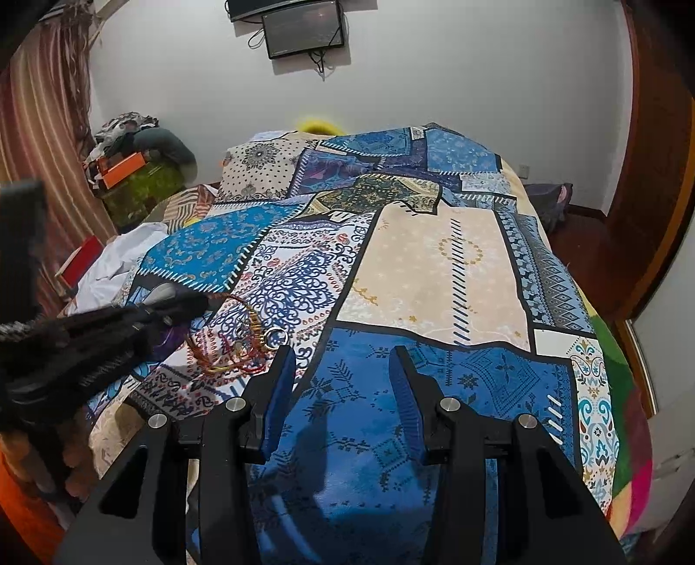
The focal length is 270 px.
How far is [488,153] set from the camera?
575mm

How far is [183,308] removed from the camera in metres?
0.15

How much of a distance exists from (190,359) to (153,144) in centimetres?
165.3

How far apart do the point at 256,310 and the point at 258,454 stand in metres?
0.17

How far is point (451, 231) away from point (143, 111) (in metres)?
2.08

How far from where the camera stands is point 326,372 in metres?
0.18

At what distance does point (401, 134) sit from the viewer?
72.3cm

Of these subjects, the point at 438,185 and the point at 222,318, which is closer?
the point at 222,318

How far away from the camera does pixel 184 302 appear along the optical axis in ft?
0.51

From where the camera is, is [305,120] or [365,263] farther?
[305,120]

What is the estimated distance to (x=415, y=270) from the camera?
0.26 meters

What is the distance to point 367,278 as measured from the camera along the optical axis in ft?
0.81

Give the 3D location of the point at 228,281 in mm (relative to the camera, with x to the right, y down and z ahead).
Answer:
(-142, -8, 327)

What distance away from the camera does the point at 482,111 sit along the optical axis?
1.07 meters

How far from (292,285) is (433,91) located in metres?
1.41

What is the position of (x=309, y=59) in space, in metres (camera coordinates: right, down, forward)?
(-0.148, -1.182, 1.011)

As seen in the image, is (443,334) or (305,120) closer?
(443,334)
